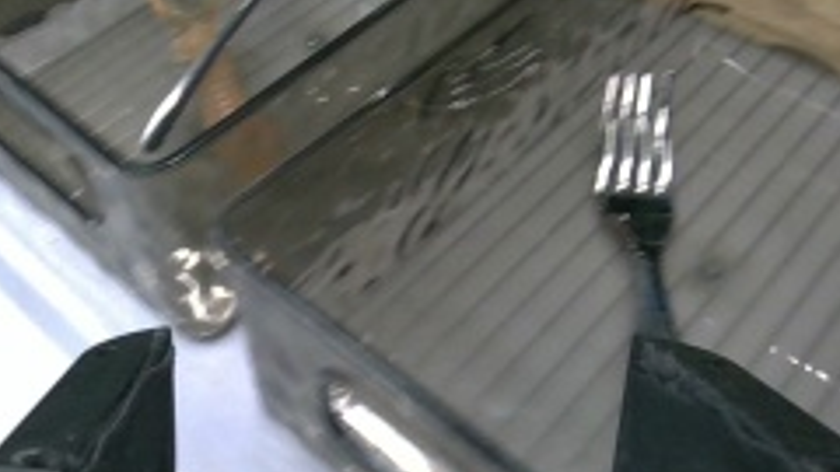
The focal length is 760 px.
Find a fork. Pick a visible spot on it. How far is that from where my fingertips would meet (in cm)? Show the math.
Where the fingertips would meet: at (381, 370), depth ≈ 11.2 cm
Fork: at (635, 176), depth ≈ 25.6 cm
Forward = object depth - fingertip depth = 25.6 - 11.2 = 14.4 cm
Right of the fingertips ≈ 9.7 cm
Down from the fingertips ≈ -5.7 cm
Distance = √(forward² + right² + down²) = √(14.4² + 9.7² + (-5.7)²) = 18.3 cm
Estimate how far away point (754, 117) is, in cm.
27.1
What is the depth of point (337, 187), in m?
0.189
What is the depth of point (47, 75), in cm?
30.5
